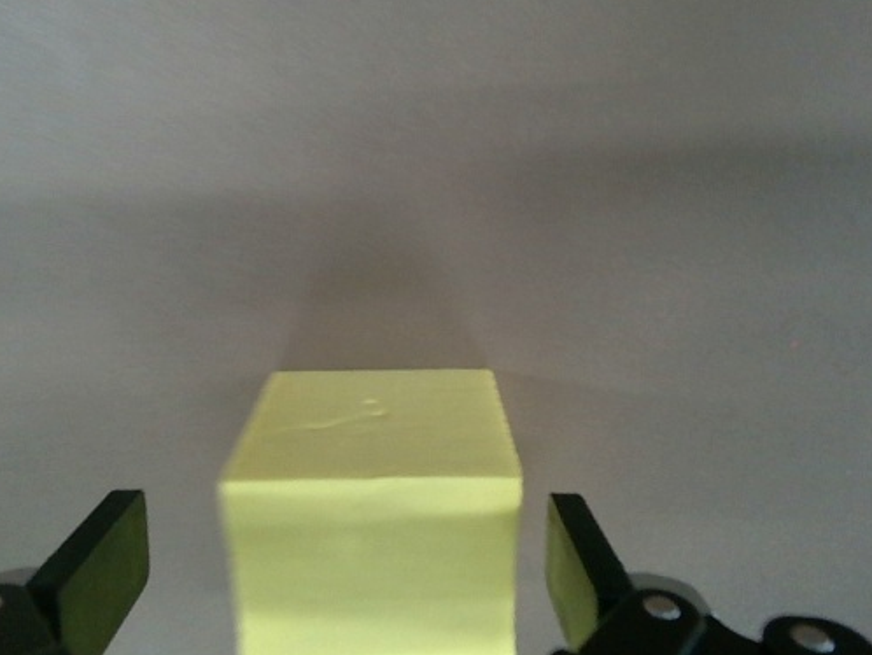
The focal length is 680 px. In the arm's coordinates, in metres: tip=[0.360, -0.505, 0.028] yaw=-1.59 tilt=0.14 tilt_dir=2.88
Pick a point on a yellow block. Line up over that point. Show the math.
Yellow block: at (372, 522)
Where the gripper would land: (346, 532)
Gap right in the image ≈ 0.009 m
Gap up in the image ≈ 0.020 m
Image right, in the arm's axes = (cos(yaw), sin(yaw)) = (cos(-1.59), sin(-1.59)) = (-0.019, -1.000)
Image up, in the arm's axes = (-sin(yaw), cos(yaw)) = (1.000, -0.019)
Move = gap right · image right + gap up · image up = 0.009 · (-0.019, -1.000) + 0.020 · (1.000, -0.019) = (0.020, -0.009) m
Target = tip + move = (0.360, -0.505) + (0.020, -0.009) = (0.380, -0.514) m
Length of the move = √(0.020² + (-0.009)²) = 0.022 m
Lined up to begin with (within 0.02 m)? 0.022 ≥ 0.02, so no
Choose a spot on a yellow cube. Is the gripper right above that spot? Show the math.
Yellow cube: at (372, 463)
Where the gripper would land: (346, 532)
Gap right in the image ≈ 0.008 m
Gap up in the image ≈ 0.029 m
Image right, in the arm's axes = (cos(yaw), sin(yaw)) = (cos(-1.59), sin(-1.59)) = (-0.019, -1.000)
Image up, in the arm's axes = (-sin(yaw), cos(yaw)) = (1.000, -0.019)
Move = gap right · image right + gap up · image up = 0.008 · (-0.019, -1.000) + 0.029 · (1.000, -0.019) = (0.029, -0.009) m
Target = tip + move = (0.360, -0.505) + (0.029, -0.009) = (0.389, -0.514) m
Length of the move = √(0.029² + (-0.009)²) = 0.030 m
Lined up (within 0.02 m)? 0.030 ≥ 0.02, so no
